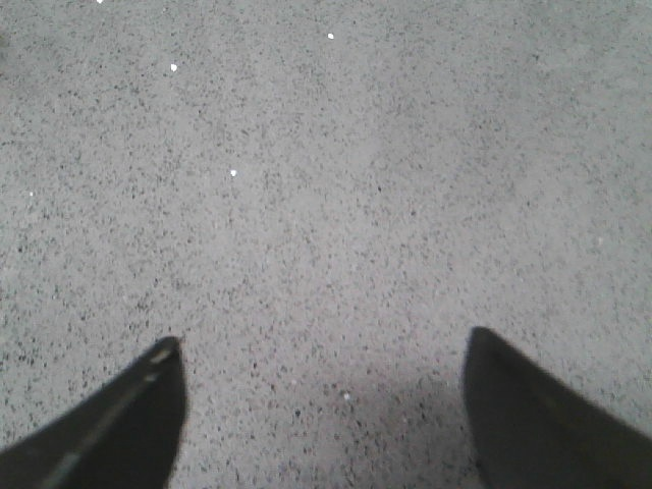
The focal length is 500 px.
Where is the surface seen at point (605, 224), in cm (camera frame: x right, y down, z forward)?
(17.5, -0.5, 31.3)

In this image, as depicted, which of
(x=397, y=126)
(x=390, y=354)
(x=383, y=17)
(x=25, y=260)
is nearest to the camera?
(x=390, y=354)

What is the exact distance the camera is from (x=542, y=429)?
8.0 cm

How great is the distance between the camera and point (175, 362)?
104 mm

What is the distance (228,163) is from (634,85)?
0.301 m

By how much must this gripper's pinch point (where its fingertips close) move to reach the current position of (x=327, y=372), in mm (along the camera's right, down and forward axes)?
(0, 42, 149)

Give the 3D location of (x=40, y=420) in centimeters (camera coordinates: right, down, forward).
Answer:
(-13.9, 9.3, 25.0)

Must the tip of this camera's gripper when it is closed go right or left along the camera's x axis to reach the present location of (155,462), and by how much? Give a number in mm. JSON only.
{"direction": "left", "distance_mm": 34}

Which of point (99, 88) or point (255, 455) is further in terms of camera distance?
point (99, 88)

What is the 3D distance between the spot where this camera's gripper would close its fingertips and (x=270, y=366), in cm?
15.7

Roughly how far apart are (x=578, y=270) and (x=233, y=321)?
0.663 feet

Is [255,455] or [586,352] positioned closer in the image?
[255,455]

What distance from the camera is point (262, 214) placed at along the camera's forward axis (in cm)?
31.0

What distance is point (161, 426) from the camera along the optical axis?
0.097 meters

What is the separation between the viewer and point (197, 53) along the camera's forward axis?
37.7cm

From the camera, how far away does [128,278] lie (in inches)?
11.30

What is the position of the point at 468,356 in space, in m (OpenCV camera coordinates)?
(0.033, 0.028, 0.114)

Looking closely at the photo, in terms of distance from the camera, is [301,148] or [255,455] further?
[301,148]

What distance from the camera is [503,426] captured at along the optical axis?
3.74 inches

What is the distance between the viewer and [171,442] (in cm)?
10.3

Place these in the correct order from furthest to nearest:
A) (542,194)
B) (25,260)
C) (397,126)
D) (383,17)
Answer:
(383,17)
(397,126)
(542,194)
(25,260)

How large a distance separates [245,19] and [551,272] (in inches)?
11.43

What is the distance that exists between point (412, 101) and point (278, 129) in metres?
0.098

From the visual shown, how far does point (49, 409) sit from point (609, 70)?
1.403ft

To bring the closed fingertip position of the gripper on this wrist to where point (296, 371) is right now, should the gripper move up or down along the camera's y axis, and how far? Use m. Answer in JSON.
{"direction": "down", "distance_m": 0.041}

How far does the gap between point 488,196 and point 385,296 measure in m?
0.099

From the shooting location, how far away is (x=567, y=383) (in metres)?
0.266
